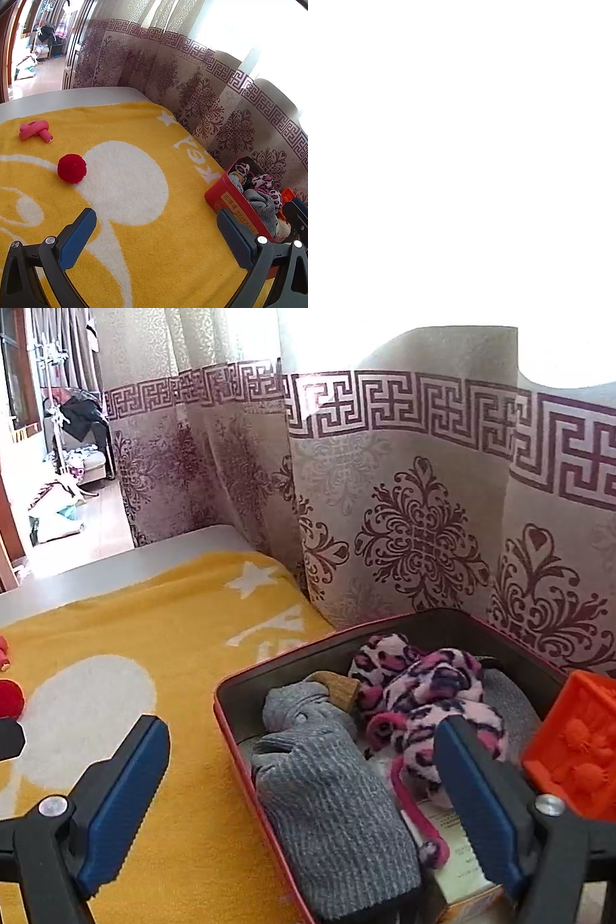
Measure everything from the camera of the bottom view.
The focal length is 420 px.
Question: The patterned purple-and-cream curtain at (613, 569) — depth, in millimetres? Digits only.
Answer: 171

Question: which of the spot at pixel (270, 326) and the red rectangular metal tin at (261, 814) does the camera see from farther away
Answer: spot at pixel (270, 326)

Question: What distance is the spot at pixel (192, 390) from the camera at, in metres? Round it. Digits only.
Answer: 0.49

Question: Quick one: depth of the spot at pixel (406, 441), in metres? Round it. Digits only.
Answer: 0.31

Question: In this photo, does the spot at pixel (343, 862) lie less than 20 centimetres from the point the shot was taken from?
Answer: Yes

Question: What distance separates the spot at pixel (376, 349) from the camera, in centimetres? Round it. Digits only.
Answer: 26

